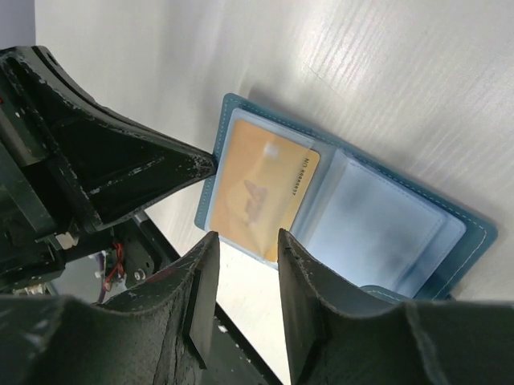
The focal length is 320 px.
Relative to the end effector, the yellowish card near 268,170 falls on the right.
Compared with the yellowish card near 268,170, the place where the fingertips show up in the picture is lower.
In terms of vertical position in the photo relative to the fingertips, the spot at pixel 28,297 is further down.
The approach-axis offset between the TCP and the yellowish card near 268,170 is 5.3 cm.
